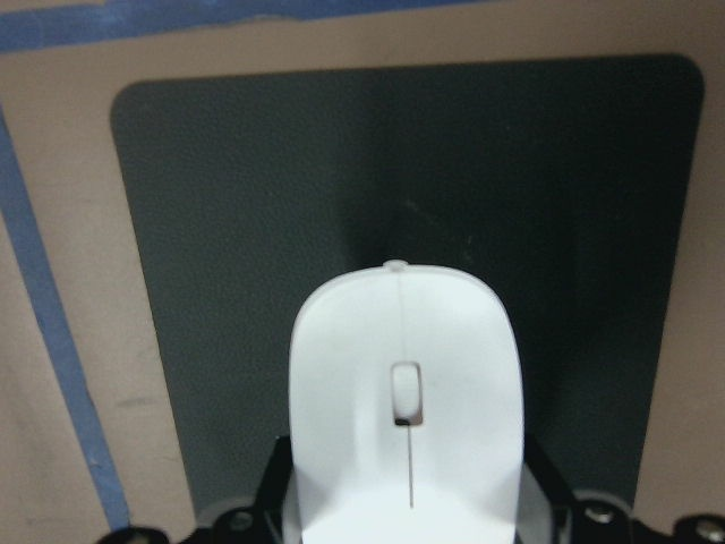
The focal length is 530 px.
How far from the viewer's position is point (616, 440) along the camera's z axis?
0.611ft

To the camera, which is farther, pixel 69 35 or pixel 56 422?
pixel 56 422

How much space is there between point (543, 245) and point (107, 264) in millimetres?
136

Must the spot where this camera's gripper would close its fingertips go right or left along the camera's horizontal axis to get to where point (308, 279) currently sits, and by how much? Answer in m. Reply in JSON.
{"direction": "left", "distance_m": 0.029}

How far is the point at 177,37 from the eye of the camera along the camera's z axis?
143mm

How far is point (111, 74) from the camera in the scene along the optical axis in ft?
0.481

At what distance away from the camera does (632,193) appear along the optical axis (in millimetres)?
155

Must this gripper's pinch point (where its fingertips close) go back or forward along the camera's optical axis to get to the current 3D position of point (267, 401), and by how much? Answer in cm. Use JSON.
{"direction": "forward", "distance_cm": 2.3}

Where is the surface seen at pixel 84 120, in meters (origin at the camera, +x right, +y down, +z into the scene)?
(-0.081, -0.044, 0.151)

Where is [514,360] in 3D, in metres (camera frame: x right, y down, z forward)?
(0.036, 0.021, 0.127)

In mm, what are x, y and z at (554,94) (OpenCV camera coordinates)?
(53, -49, 146)

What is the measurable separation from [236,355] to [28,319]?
0.228ft

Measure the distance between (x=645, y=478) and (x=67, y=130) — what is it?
8.91 inches

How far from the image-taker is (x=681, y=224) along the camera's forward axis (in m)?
0.159

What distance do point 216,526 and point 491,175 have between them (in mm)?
115

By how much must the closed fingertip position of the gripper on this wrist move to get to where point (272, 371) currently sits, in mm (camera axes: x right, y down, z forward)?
(-43, -24, 18)

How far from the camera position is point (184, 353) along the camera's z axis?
17.7 cm

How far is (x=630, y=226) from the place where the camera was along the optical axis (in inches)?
6.25

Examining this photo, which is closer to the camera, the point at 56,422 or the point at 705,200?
the point at 705,200

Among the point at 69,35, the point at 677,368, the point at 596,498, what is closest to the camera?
the point at 596,498

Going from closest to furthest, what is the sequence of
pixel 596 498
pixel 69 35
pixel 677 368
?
pixel 596 498, pixel 69 35, pixel 677 368

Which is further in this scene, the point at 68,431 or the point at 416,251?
the point at 68,431

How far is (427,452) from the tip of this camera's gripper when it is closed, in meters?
0.032

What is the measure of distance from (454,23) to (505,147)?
0.037m

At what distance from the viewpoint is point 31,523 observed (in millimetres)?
206

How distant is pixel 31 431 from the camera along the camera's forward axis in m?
0.190

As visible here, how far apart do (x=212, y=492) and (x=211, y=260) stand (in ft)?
0.304
